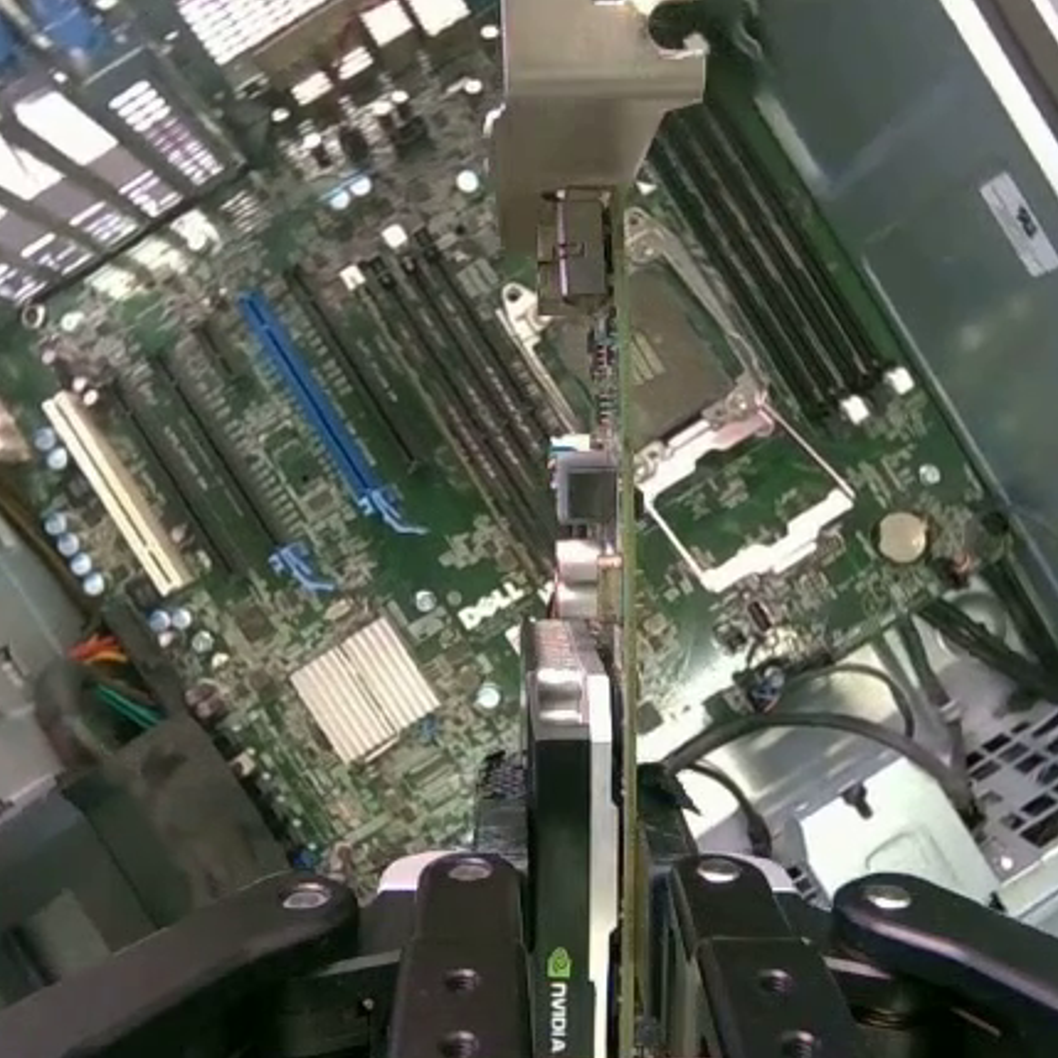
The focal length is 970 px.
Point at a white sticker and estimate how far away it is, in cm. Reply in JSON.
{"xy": [1014, 215], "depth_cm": 27.2}
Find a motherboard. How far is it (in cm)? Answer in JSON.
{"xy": [297, 420], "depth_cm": 37.8}
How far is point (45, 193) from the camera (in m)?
0.31
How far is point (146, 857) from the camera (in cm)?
27.8
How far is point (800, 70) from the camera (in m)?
0.34
